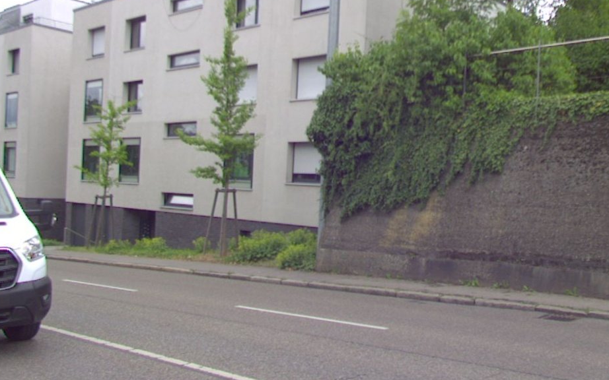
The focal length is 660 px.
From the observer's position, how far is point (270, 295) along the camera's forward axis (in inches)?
489

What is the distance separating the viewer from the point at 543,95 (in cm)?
1311

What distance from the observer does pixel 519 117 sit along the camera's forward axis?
482 inches

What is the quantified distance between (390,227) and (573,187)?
13.4ft

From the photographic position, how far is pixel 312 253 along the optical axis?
16.7 meters

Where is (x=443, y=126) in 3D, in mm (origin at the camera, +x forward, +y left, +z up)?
(13437, -2890, 1275)

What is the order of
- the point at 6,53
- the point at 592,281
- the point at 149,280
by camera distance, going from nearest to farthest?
the point at 592,281, the point at 149,280, the point at 6,53

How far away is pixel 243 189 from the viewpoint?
2467cm

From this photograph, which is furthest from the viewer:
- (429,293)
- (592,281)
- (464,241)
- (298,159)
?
(298,159)

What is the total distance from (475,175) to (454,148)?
0.86 metres

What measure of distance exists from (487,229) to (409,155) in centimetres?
242

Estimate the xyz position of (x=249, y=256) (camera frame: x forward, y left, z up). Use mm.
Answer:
(17784, 1426, -1724)

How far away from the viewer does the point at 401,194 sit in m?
13.9

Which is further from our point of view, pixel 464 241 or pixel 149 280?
pixel 149 280

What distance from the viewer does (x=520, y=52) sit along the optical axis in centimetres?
1321

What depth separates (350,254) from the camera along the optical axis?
582 inches

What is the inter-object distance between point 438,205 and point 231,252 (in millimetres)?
8729

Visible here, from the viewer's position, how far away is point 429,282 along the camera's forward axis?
13.1 metres

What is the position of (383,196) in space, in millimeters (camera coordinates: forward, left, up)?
(14205, -1735, -137)

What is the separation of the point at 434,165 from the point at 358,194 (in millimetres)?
2113

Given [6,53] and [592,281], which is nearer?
[592,281]

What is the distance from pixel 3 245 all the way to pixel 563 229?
28.7 feet
